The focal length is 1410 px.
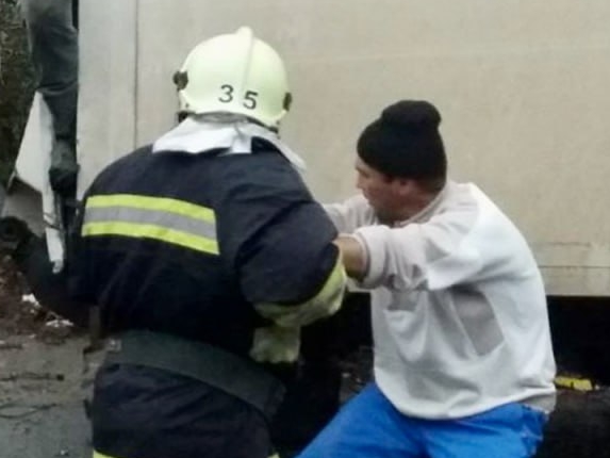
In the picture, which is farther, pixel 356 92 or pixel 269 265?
pixel 356 92

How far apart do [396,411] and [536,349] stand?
15.5 inches

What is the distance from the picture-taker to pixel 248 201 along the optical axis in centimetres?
270

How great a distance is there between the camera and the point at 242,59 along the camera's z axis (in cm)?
292

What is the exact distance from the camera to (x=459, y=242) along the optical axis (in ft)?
10.7

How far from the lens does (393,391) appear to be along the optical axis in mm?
3599

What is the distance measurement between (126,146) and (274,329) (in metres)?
0.96

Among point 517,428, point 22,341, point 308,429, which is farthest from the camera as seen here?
point 22,341

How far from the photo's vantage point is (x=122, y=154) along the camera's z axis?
3.58 meters

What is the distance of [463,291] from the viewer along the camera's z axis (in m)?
3.43

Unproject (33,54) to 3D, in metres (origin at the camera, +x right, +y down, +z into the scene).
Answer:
(-0.69, -0.44, 3.64)

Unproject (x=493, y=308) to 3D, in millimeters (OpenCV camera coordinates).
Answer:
(459, 194, 3432)

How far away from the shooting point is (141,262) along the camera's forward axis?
9.14ft

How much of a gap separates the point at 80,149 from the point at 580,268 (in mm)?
1324

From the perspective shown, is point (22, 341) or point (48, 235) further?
point (22, 341)

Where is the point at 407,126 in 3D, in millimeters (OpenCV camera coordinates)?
(235, -237, 3243)

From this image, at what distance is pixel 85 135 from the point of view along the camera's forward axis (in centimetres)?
360

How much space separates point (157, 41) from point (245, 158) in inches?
35.1

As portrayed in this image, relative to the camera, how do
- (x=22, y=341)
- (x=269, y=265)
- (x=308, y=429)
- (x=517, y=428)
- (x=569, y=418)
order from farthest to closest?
(x=22, y=341) > (x=569, y=418) > (x=308, y=429) > (x=517, y=428) > (x=269, y=265)

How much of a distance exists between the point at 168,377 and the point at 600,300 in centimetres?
152

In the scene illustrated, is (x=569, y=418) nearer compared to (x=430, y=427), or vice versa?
(x=430, y=427)

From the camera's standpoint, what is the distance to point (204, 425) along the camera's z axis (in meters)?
2.80

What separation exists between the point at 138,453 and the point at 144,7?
1.25 metres
